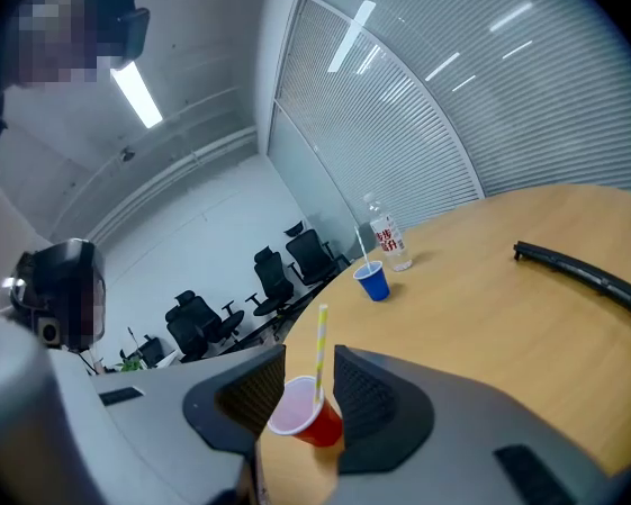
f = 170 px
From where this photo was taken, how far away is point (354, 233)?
Around 1.79 m.

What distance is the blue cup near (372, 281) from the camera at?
Around 0.37 m.

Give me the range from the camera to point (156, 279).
Around 2.13 m.

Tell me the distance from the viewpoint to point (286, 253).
Around 2.71 m.

